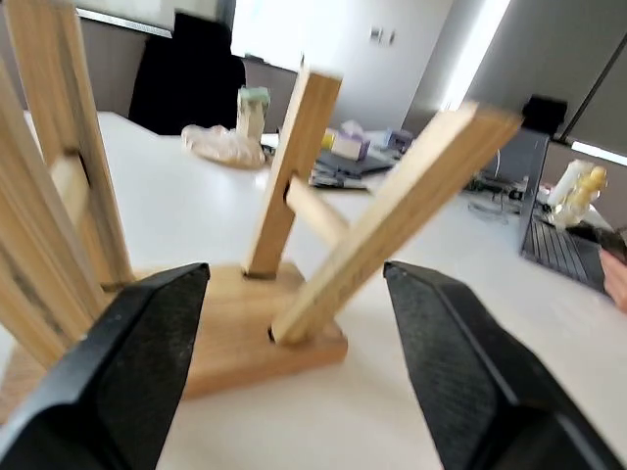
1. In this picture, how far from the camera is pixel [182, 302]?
8.2 centimetres
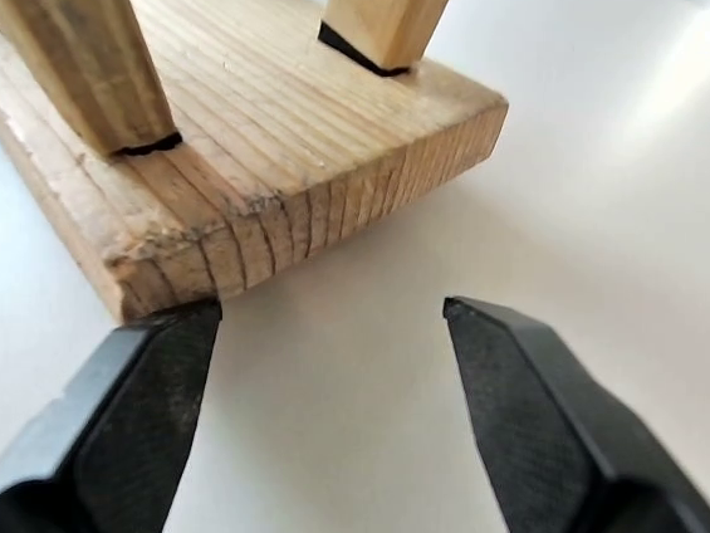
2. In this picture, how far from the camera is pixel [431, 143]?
11.8 centimetres
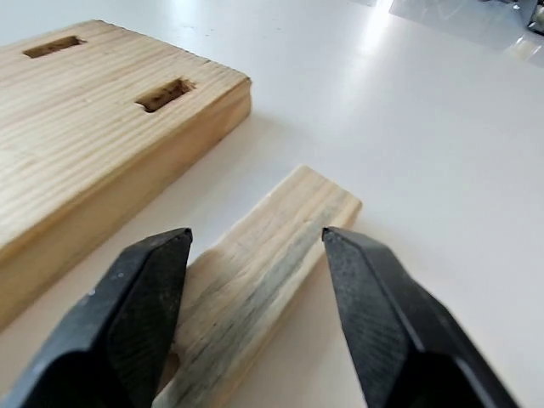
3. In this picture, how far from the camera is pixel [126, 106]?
12.6 centimetres
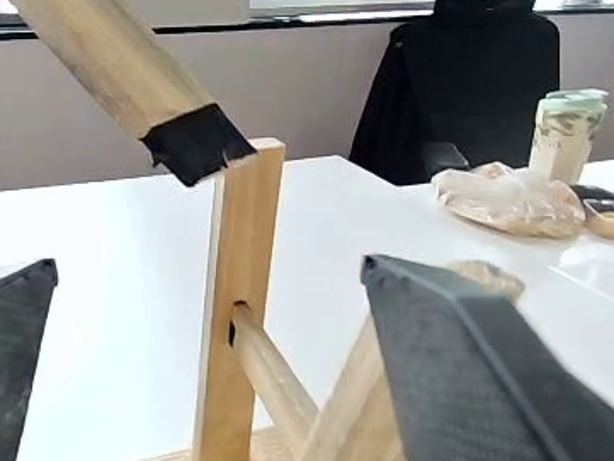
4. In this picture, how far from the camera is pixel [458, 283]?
8.4 centimetres
